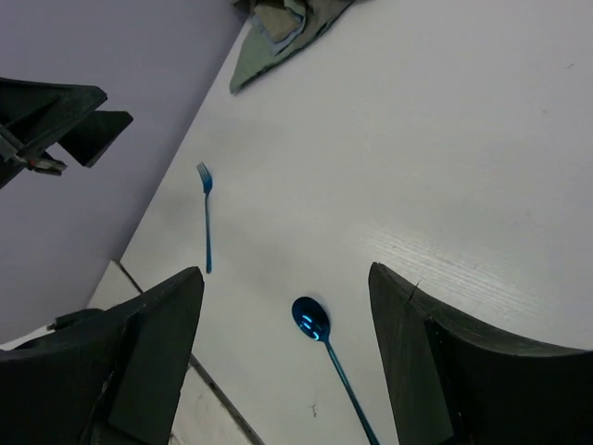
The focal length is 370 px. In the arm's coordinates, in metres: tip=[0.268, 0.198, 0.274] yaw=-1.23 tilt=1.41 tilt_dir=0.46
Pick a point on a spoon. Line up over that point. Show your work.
Spoon: pixel (309, 315)
Going straight down, the gripper lands at: (463, 350)
Gap right in the image ≈ -0.151 m
Gap up in the image ≈ 0.053 m
Image right, in the arm's axes = (cos(yaw), sin(yaw)) = (cos(-1.23), sin(-1.23)) = (0.334, -0.942)
Image up, in the arm's axes = (-sin(yaw), cos(yaw)) = (0.942, 0.334)
Move = gap right × image right + gap up × image up = -0.151 × (0.334, -0.942) + 0.053 × (0.942, 0.334) = (-0.001, 0.160) m
Goal = tip + move = (0.268, 0.198) + (-0.001, 0.160) = (0.267, 0.358) m
Length of the move = √((-0.001)² + 0.160²) = 0.160 m
Lined up to begin with (within 0.02 m)? 0.160 ≥ 0.02, so no
